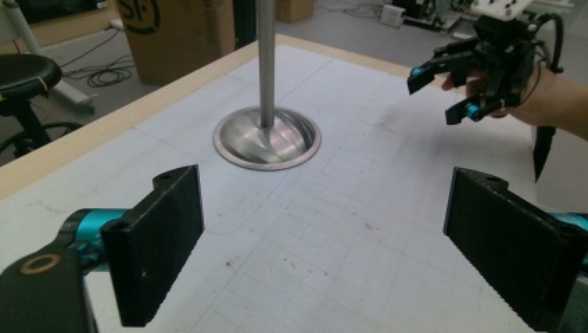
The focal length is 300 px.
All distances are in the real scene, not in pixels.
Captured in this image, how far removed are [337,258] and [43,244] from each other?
0.891ft

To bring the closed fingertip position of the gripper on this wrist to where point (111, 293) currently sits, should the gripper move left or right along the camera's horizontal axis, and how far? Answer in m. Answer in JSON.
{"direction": "left", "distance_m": 0.160}

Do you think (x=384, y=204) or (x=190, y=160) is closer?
(x=384, y=204)

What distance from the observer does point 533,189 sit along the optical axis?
373 mm

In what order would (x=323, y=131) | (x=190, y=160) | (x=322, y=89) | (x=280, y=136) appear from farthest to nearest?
(x=322, y=89)
(x=323, y=131)
(x=280, y=136)
(x=190, y=160)

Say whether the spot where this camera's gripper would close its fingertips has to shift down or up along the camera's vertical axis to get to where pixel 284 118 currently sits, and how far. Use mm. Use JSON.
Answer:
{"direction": "up", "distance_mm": 77}

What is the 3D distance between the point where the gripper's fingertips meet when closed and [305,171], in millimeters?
257

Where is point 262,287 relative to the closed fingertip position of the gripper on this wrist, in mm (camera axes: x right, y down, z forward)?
(-37, 97, 144)

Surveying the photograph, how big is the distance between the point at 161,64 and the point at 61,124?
0.625 metres

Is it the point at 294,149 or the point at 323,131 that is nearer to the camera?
the point at 294,149

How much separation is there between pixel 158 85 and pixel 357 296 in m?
1.768

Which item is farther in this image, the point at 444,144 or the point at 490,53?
the point at 444,144

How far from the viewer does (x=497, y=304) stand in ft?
0.856

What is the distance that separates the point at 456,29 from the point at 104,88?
299.2 cm

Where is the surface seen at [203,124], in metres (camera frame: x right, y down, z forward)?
(-0.130, -0.061, 0.430)

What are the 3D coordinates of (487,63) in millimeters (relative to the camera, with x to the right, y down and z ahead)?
(226, -121, 349)

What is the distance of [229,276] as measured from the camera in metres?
0.264

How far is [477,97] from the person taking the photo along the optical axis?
0.331 meters

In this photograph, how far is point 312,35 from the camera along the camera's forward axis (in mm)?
2473

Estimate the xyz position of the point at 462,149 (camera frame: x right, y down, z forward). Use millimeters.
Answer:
(239, -25, 426)

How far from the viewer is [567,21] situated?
10.911ft

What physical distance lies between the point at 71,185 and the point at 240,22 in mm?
1212

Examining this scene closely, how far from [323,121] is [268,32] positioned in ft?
0.537

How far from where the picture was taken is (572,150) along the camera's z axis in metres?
1.575

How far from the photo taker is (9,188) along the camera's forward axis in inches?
13.07

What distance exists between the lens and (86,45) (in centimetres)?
204.1

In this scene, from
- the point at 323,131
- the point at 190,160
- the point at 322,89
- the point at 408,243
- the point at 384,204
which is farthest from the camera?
the point at 322,89
